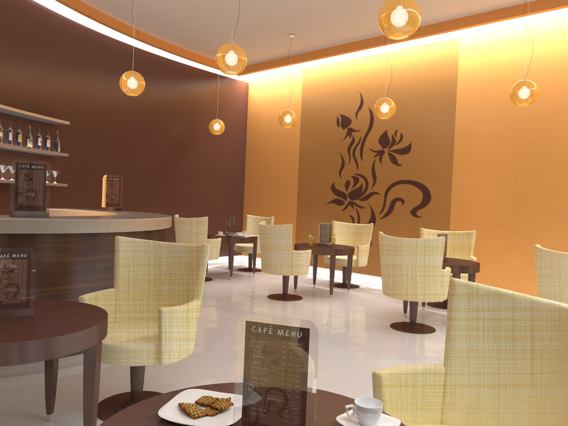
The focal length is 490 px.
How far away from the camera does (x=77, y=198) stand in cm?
741

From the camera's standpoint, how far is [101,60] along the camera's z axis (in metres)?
7.71

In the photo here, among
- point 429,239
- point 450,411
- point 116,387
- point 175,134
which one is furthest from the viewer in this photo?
point 175,134

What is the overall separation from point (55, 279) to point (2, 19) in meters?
4.18

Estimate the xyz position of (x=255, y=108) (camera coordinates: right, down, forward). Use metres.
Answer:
(-0.60, -2.20, 10.39)

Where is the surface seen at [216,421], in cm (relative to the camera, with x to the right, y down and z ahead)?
(-18, 56, 132)

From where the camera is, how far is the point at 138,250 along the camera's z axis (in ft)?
10.9

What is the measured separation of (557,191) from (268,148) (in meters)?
5.44

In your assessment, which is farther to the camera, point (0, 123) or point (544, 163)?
point (544, 163)

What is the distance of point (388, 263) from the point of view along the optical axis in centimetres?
509

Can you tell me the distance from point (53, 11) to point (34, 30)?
19.8 inches

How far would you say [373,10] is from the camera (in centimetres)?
684

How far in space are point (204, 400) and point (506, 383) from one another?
1125 millimetres

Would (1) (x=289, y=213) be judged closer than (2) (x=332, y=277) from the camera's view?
No

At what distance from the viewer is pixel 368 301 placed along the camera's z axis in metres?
6.64

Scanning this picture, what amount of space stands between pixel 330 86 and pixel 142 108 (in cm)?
339

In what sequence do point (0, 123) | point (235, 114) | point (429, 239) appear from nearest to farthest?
point (429, 239) → point (0, 123) → point (235, 114)

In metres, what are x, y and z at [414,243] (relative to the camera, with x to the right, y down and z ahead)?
(1.29, 0.30, 4.89)

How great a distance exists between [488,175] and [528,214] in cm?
79

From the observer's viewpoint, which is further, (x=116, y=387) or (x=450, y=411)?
(x=116, y=387)

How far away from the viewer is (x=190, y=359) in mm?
3946

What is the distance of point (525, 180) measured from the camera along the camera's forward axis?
676cm

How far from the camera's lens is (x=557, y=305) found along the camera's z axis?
1702 mm
